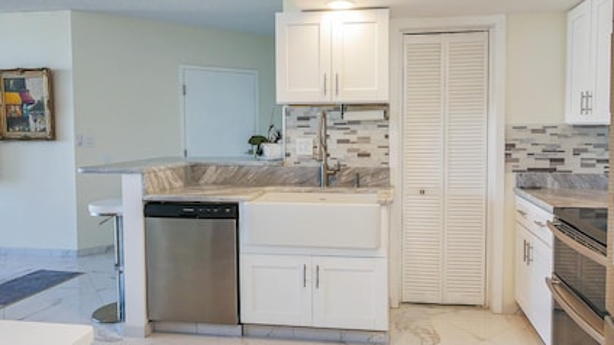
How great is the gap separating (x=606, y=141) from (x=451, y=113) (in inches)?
39.5

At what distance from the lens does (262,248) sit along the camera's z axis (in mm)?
2715

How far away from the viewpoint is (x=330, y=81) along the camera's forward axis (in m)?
2.87

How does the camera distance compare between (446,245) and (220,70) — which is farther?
(220,70)

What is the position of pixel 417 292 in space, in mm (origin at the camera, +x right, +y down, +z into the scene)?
(811, 865, 3255)

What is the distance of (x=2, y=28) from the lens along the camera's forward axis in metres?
4.56

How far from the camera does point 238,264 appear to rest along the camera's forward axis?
276 cm

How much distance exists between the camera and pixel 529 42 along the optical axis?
9.52 ft

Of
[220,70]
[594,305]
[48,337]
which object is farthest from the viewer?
[220,70]

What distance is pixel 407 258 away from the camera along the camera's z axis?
3.25m

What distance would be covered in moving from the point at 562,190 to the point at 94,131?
13.7 feet

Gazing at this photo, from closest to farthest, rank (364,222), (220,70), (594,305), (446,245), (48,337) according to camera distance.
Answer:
1. (48,337)
2. (594,305)
3. (364,222)
4. (446,245)
5. (220,70)

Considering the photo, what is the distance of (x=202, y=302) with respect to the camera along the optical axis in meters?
2.81

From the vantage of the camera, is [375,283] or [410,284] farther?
[410,284]

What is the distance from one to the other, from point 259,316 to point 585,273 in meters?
1.78

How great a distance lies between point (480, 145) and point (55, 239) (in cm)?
411

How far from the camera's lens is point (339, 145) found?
3.21 meters

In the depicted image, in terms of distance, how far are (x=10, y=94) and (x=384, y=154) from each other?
3.75m

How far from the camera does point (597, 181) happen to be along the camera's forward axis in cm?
283

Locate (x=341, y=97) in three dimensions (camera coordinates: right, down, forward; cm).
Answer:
(22, -48, 287)

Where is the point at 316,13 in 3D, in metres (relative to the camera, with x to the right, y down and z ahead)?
(0.07, -1.02, 2.86)

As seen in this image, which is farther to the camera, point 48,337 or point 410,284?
point 410,284

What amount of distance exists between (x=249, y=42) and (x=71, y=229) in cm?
280
